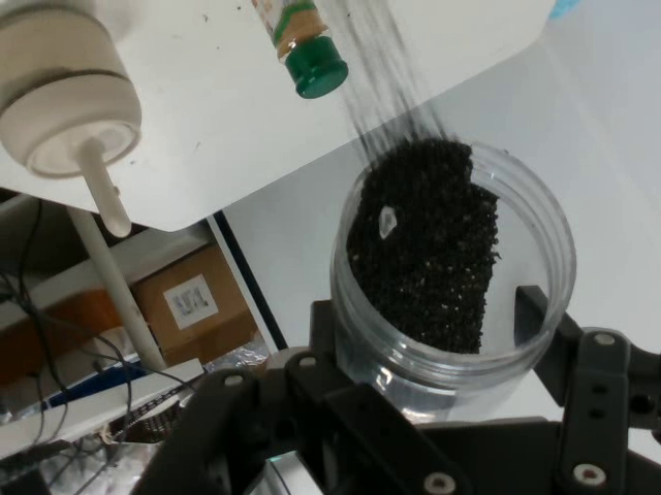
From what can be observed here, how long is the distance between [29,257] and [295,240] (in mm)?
725

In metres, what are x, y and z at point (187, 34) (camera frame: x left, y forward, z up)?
(0.106, 0.462, 0.156)

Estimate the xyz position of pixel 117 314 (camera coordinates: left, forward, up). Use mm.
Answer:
(449, 1315, -140)

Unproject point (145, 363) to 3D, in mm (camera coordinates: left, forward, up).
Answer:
(364, 1226, -228)

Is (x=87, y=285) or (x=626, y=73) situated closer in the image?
(x=626, y=73)

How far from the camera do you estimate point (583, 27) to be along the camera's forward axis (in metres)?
1.040

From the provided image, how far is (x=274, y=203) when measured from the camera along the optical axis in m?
1.132

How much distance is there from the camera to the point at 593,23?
1036 millimetres

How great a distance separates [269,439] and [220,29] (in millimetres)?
404

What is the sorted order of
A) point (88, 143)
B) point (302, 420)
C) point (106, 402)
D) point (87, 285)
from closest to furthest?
point (302, 420) → point (88, 143) → point (106, 402) → point (87, 285)

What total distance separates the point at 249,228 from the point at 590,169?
59.3 cm

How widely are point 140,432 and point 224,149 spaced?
5.025 feet

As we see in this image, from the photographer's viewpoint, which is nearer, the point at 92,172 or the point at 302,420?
the point at 302,420

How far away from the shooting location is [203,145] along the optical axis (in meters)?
0.674

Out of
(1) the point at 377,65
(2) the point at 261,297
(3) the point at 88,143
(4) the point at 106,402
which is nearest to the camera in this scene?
(3) the point at 88,143

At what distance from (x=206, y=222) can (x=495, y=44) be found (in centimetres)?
84.7

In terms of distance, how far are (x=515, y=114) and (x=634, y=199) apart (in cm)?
23.6

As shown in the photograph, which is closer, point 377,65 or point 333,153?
point 377,65

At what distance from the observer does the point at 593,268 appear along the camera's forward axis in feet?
3.415

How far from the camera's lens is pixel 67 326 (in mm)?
1278

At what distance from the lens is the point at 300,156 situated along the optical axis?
858 mm

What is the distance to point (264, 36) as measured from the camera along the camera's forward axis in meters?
0.517

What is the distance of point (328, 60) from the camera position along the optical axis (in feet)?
1.249
